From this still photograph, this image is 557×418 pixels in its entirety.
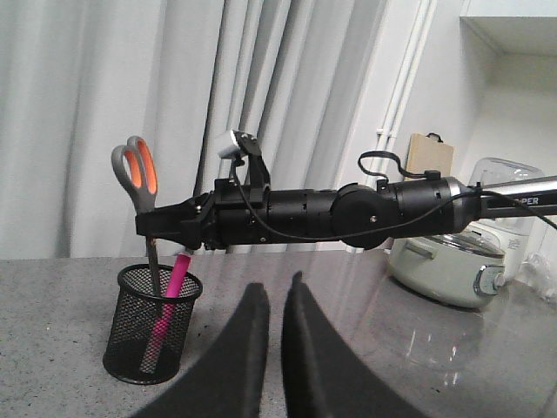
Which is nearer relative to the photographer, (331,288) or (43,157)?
(43,157)

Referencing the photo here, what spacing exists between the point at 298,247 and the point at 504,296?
1.925ft

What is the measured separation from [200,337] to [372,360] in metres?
0.25

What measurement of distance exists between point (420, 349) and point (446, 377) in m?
0.07

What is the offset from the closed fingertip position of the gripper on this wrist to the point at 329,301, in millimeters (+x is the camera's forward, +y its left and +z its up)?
(681, -94, -171)

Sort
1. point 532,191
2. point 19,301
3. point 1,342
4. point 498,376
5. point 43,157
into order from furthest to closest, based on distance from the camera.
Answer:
point 498,376
point 43,157
point 19,301
point 1,342
point 532,191

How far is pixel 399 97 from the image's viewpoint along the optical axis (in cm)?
117.8

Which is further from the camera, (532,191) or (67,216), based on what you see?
(67,216)

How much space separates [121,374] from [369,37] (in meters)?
0.90

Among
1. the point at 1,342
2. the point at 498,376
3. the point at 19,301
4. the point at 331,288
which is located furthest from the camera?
the point at 331,288

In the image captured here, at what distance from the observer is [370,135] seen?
3.797 ft

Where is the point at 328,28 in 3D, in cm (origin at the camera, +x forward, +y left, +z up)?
(93.1, -10.7, 35.2)

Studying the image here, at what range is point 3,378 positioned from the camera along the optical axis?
39.6 centimetres

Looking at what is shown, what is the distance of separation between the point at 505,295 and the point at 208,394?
131.4cm

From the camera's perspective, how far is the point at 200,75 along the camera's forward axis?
0.77 m

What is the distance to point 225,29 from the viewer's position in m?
0.77

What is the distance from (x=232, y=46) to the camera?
30.61 inches

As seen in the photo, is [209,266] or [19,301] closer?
[19,301]

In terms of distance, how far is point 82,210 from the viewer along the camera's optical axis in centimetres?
68.5

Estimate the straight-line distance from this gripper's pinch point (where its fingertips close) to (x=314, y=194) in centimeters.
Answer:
30.6

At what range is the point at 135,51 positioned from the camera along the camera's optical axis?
65.6cm

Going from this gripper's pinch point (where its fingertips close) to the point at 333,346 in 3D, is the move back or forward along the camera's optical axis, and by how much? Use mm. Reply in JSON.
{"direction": "back", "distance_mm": 35}

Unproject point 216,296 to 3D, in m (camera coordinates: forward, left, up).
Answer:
(0.687, 0.100, -0.168)

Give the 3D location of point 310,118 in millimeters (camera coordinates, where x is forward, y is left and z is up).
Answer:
(972, -71, 165)

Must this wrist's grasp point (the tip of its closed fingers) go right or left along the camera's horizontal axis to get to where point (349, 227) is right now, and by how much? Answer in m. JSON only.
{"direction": "right", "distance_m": 0.066}

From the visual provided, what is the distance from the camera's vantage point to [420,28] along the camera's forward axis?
45.23 inches

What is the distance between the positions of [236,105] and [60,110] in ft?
1.04
